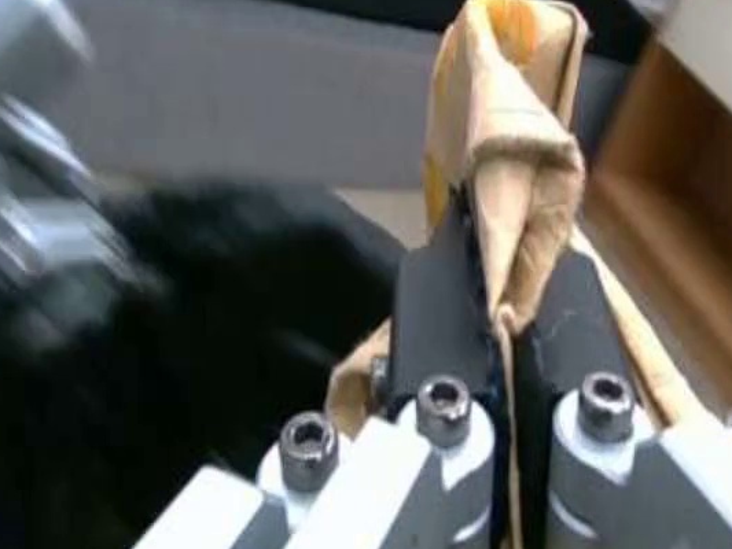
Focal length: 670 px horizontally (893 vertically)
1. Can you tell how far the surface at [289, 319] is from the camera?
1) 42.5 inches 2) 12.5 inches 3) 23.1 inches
2) 12.5 inches
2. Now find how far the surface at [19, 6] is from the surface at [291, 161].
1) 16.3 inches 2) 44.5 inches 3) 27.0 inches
3) 27.0 inches
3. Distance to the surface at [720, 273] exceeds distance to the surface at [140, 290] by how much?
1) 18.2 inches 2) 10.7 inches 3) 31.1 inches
3) 31.1 inches
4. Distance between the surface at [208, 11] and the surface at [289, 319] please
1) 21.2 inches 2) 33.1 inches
1) 21.2 inches
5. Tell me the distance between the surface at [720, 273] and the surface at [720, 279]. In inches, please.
0.7 inches
